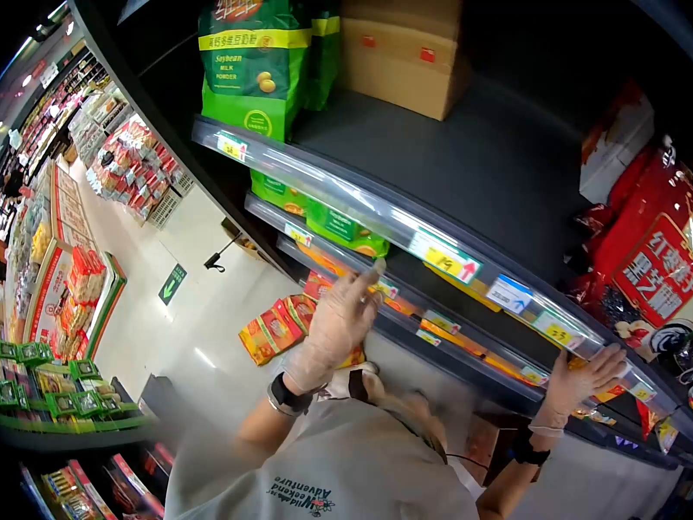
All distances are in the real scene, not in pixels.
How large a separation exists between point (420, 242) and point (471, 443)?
132.7 centimetres

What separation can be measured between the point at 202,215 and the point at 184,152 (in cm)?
175.2

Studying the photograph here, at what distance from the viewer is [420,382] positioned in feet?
4.031

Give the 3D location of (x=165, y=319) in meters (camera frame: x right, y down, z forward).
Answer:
(-1.271, 0.410, 1.520)

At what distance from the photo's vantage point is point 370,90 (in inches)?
14.38

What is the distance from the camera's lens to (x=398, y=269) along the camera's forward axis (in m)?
0.580

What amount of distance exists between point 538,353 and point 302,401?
506 mm

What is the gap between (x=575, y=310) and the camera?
238 millimetres

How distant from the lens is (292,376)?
317 millimetres

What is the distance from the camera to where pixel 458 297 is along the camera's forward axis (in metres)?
0.528

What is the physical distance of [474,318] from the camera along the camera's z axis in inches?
20.34

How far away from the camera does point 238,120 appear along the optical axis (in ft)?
1.158

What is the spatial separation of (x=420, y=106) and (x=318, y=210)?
0.296 metres

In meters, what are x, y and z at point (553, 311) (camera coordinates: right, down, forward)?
(0.254, 0.063, 0.252)

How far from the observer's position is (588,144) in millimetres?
297

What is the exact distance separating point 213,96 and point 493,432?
1.440 metres

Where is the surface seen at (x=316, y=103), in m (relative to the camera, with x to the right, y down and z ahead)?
(-0.050, -0.248, 0.369)
